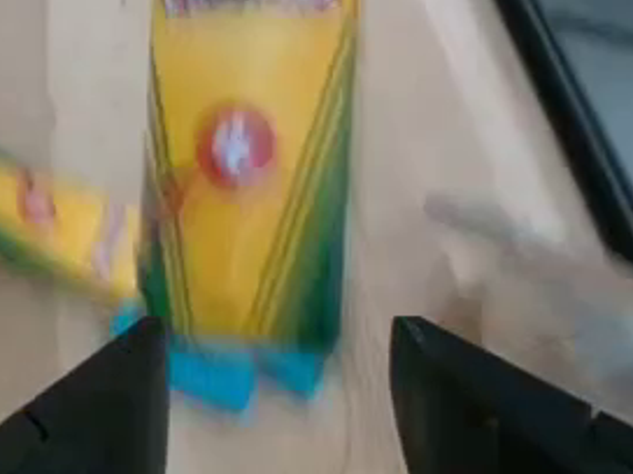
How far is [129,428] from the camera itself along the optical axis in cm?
7.4

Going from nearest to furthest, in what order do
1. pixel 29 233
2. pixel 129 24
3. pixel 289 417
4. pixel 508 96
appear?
pixel 29 233, pixel 289 417, pixel 129 24, pixel 508 96

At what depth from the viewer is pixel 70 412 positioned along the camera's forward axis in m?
0.071

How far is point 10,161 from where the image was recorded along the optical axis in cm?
28.0

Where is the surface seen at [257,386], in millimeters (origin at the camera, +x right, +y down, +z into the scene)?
(-23, 56, 285)

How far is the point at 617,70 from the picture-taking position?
2467 mm

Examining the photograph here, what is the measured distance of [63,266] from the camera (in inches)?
10.04

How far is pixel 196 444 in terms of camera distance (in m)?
0.261

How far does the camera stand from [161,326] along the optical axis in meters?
0.100

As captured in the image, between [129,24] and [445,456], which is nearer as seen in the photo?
[445,456]

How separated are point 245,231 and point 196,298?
0.012 m

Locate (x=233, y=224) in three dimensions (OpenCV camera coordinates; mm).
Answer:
(-12, -2, 109)

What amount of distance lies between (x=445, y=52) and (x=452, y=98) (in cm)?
3.9

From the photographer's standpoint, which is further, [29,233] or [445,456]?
[29,233]

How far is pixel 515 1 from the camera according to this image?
517mm

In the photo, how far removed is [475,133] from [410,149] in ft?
0.176

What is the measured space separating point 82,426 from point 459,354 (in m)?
0.047

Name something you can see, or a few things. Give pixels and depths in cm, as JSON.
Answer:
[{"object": "light-blue block", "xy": [215, 375], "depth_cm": 26.7}]
